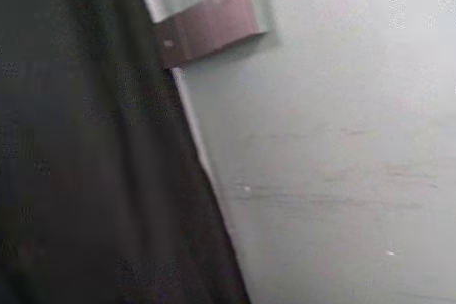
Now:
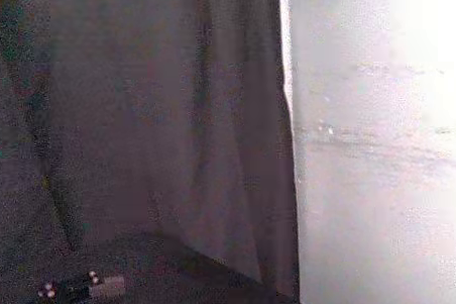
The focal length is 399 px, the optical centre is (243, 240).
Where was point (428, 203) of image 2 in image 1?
[337, 236]
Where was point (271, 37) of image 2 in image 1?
[181, 121]
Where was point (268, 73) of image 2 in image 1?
[185, 150]
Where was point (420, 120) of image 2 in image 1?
[313, 173]
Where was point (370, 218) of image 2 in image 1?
[297, 253]
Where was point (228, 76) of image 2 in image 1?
[151, 159]
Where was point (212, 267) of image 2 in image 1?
out of view
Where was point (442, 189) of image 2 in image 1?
[344, 223]
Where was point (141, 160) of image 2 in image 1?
[91, 246]
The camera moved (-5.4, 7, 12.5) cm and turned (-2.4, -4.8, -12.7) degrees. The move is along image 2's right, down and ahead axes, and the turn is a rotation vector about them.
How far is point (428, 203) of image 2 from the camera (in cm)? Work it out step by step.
Match in image 1: (337, 236)
Lens distortion: small
Without the rotation = (337, 236) rotated by (2.4, 4.8, 12.7) degrees = (373, 244)
Parallax in x = 373 − 428 = -55 px
Pixels from centre = 373 − 243 = 130 px
Depth = (focal length × move right − pixels from centre × move ahead) ÷ parallax = (399 × (-5.4) − 130 × 12.5) ÷ (-55) = (-2154.6 − 1625) ÷ (-55) = -3779.6 ÷ (-55) = 68.7 cm
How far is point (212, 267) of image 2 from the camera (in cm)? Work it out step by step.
Match in image 1: out of view, so can't triangulate
Depth ≈ 67.4 cm
